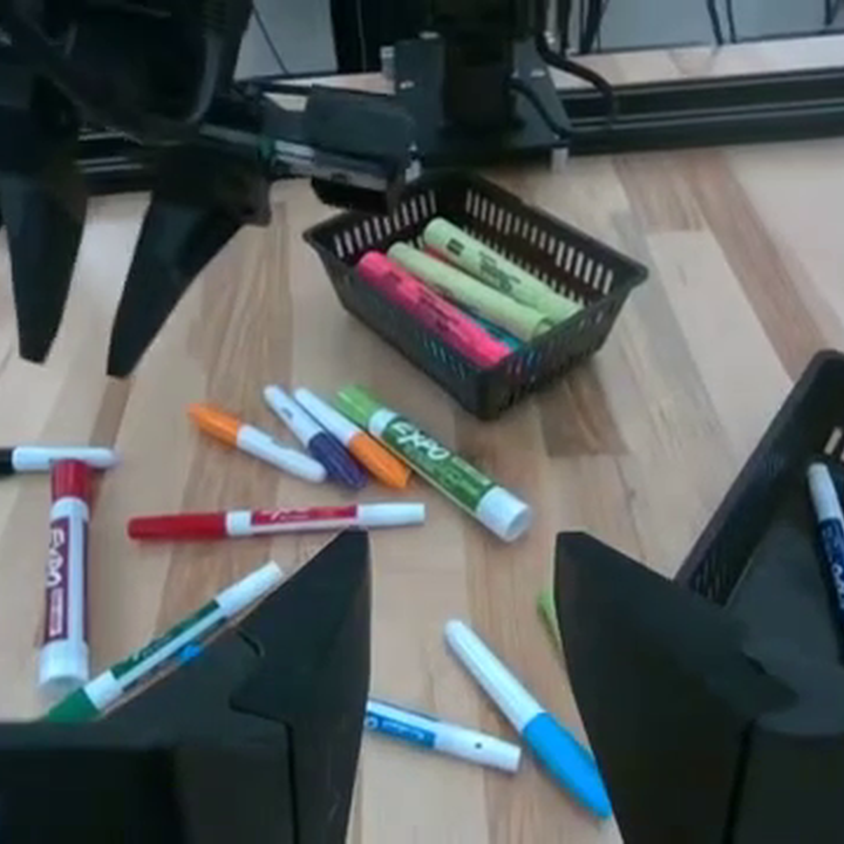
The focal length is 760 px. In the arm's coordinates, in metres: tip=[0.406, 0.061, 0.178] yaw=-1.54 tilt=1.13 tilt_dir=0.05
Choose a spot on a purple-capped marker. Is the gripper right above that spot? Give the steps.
Purple-capped marker: pixel (327, 448)
Going straight down, the gripper lands: below the picture
Gap right in the picture: about -0.051 m
Gap up in the picture: about 0.188 m
Picture right, in the arm's axes = (cos(yaw), sin(yaw)) = (cos(-1.54), sin(-1.54)) = (0.031, -1.000)
Picture up, in the arm's axes = (-sin(yaw), cos(yaw)) = (1.000, 0.031)
Move = gap right * picture right + gap up * picture up = -0.051 * (0.031, -1.000) + 0.188 * (1.000, 0.031) = (0.186, 0.057) m
Goal = tip + move = (0.406, 0.061) + (0.186, 0.057) = (0.592, 0.118) m
Distance to move = sqrt(0.186^2 + 0.057^2) = 0.195 m
Lined up (within 0.02 m)? 0.195 >= 0.02, so no
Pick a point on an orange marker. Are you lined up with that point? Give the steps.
Orange marker: pixel (373, 455)
Going straight down, the gripper lands: below the picture
Gap right in the picture: about -0.028 m
Gap up in the picture: about 0.181 m
Picture right, in the arm's axes = (cos(yaw), sin(yaw)) = (cos(-1.54), sin(-1.54)) = (0.031, -1.000)
Picture up, in the arm's axes = (-sin(yaw), cos(yaw)) = (1.000, 0.031)
Move = gap right * picture right + gap up * picture up = -0.028 * (0.031, -1.000) + 0.181 * (1.000, 0.031) = (0.180, 0.034) m
Goal = tip + move = (0.406, 0.061) + (0.180, 0.034) = (0.586, 0.095) m
Distance to move = sqrt(0.180^2 + 0.034^2) = 0.183 m
Lined up (within 0.02 m)? 0.183 >= 0.02, so no
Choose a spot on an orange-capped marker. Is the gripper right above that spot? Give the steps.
Orange-capped marker: pixel (216, 423)
Going straight down, the gripper lands: below the picture
Gap right in the picture: about -0.110 m
Gap up in the picture: about 0.210 m
Picture right, in the arm's axes = (cos(yaw), sin(yaw)) = (cos(-1.54), sin(-1.54)) = (0.031, -1.000)
Picture up, in the arm's axes = (-sin(yaw), cos(yaw)) = (1.000, 0.031)
Move = gap right * picture right + gap up * picture up = -0.110 * (0.031, -1.000) + 0.210 * (1.000, 0.031) = (0.207, 0.117) m
Goal = tip + move = (0.406, 0.061) + (0.207, 0.117) = (0.613, 0.178) m
Distance to move = sqrt(0.207^2 + 0.117^2) = 0.238 m
Lined up (within 0.02 m)? 0.238 >= 0.02, so no
